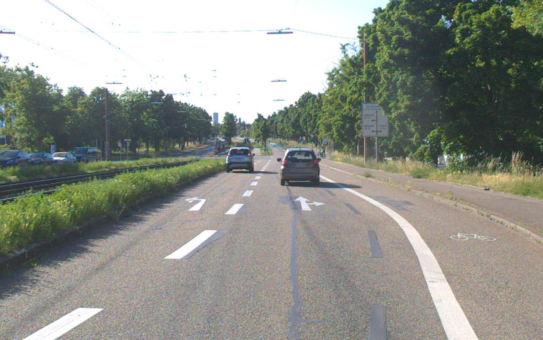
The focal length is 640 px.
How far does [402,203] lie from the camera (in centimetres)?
1728

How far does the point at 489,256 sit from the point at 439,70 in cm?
2178

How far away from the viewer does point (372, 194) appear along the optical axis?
67.0 feet

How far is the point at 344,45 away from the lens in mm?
73004

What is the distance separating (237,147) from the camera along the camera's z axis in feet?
135

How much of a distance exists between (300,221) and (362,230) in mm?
1770

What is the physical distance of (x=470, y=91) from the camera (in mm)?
31555

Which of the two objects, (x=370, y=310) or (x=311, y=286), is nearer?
(x=370, y=310)

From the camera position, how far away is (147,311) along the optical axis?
6.32 metres

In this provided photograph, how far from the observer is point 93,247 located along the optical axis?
10.4m

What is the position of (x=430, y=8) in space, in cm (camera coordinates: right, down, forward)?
(789, -764, 3112)

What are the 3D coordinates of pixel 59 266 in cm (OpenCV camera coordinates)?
(-285, 123, 876)

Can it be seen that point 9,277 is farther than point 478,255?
No

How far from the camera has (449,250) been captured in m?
9.65

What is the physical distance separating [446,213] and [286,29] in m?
25.9

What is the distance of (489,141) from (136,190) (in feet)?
61.2

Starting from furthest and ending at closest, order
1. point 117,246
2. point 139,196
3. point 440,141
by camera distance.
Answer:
point 440,141
point 139,196
point 117,246

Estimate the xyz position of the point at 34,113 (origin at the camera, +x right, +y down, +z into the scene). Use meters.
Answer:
(-25.34, -5.76, 69.57)

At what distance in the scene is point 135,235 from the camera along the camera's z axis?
38.1 ft

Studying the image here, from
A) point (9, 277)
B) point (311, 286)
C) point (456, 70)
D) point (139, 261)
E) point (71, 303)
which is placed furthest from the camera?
point (456, 70)

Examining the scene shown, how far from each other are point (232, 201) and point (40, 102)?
56.5 meters

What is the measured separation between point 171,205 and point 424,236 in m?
8.21
